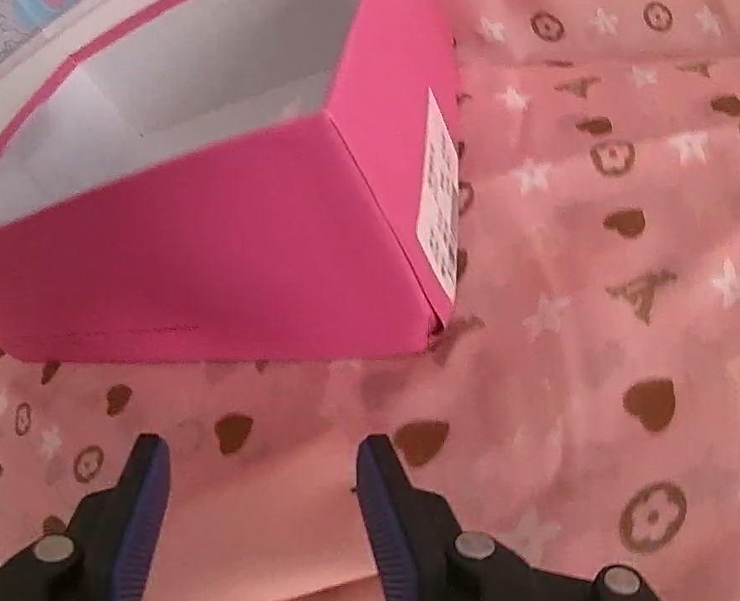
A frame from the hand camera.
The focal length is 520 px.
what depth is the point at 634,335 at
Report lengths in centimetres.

about 16.0 cm

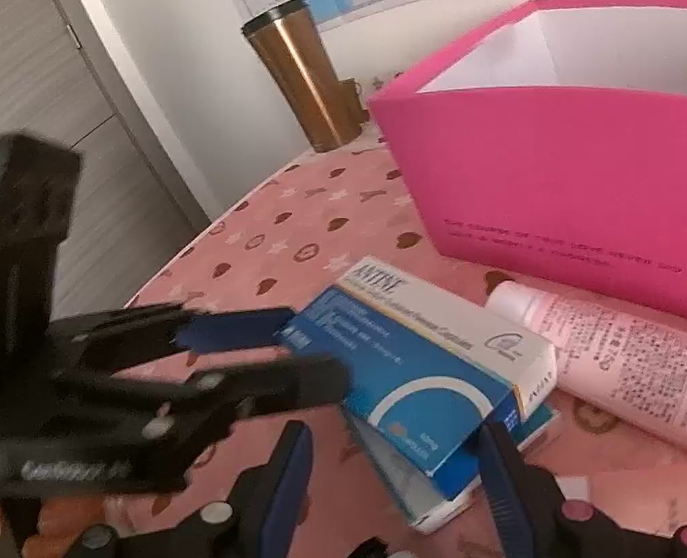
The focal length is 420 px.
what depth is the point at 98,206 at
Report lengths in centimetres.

about 120.0 cm

